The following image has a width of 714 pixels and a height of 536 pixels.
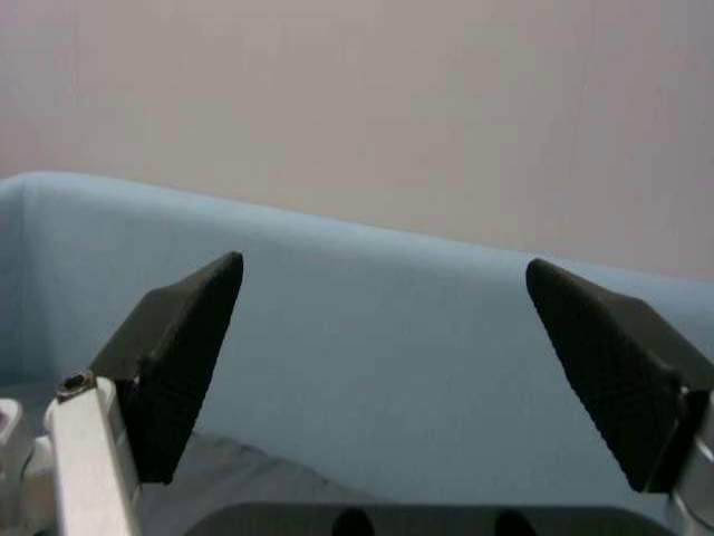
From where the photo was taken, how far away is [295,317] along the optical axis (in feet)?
2.290

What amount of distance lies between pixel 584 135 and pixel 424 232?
12.00 inches

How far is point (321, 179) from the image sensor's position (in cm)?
74.6

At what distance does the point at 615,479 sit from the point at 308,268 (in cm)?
58.8

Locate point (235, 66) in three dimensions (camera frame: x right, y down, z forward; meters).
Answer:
(-0.248, -0.320, 0.756)

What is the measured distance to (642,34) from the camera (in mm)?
602

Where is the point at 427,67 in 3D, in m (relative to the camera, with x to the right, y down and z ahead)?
(0.138, -0.283, 0.675)

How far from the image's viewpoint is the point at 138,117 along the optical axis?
2.722 feet

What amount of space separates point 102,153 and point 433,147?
0.782 metres

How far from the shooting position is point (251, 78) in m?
0.752

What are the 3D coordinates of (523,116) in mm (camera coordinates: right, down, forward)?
(307, -208, 652)

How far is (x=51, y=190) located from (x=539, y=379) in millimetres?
1032

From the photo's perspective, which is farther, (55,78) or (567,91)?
(55,78)

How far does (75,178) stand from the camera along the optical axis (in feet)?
2.597

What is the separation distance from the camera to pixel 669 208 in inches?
24.31

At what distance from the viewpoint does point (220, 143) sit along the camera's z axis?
0.788 meters

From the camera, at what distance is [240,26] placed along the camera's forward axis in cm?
74.2

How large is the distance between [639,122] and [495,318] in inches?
14.02

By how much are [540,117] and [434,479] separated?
0.530 meters
